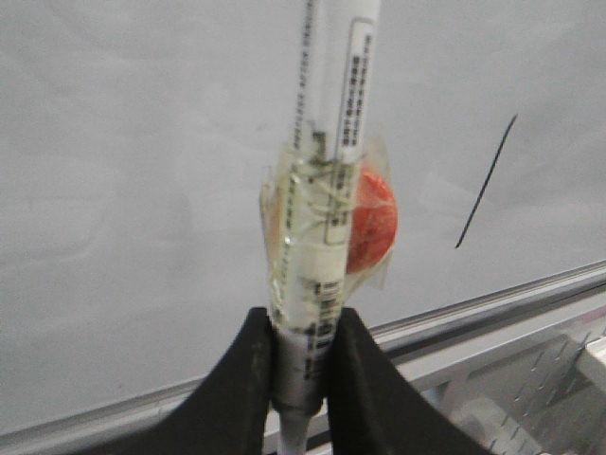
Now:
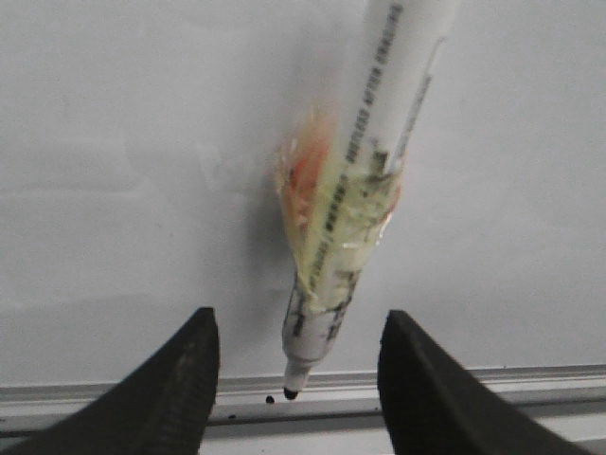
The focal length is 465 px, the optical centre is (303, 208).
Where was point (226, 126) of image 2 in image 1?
[147, 186]
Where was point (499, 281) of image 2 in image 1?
hidden
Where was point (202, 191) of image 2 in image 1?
[131, 237]
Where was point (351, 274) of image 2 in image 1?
moved
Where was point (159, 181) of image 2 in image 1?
[96, 235]
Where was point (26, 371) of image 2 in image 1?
out of view
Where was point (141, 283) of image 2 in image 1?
[83, 322]
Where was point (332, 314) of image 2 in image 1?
moved
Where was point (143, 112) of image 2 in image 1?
[81, 186]
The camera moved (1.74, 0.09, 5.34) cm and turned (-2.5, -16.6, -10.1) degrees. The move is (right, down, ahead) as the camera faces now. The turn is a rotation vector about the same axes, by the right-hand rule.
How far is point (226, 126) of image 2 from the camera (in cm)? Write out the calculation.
Match in image 1: (147, 186)
Lens distortion: small
With the camera's turn undone = (147, 186) rotated by (2.5, 16.6, 10.1) degrees = (294, 153)
Parallax in x = 294 − 226 = 68 px
Pixels from centre = 294 − 303 = -9 px
Depth = (focal length × move right − pixels from centre × move ahead) / parallax = (465 × 1.74 − (-9) × 5.34) / 68 = (809.1 − (-48.06)) / 68 = 857.16 / 68 = 12.6 cm
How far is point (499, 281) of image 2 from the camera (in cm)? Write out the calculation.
Match in image 1: hidden, so can't triangulate
Estimated depth ≈ 17.1 cm
